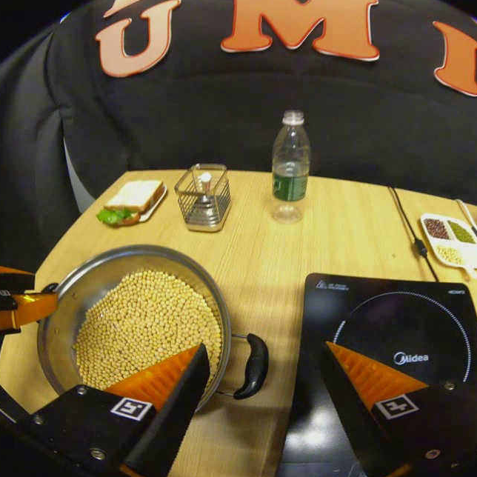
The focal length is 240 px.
the sandwich depth (from camera) (centimetres): 46.3
the bottle at (x=292, y=146) width (real) (centimetres): 5.9
the black induction cooktop distance from viewpoint (centimetres): 23.6
the bottle at (x=292, y=146) depth value (centimetres): 33.5
